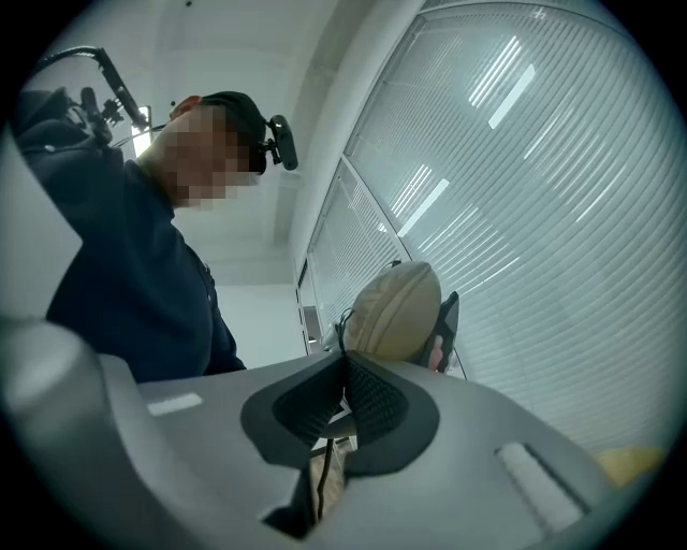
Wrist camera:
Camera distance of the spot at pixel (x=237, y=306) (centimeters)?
220.5 centimeters
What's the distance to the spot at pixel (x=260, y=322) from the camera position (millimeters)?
2221 millimeters
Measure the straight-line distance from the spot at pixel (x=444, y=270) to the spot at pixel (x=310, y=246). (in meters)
1.518 meters
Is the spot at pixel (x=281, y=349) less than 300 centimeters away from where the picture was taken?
yes
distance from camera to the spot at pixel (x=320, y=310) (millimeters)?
1542 millimeters
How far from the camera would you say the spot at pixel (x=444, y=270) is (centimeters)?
47.1 centimeters
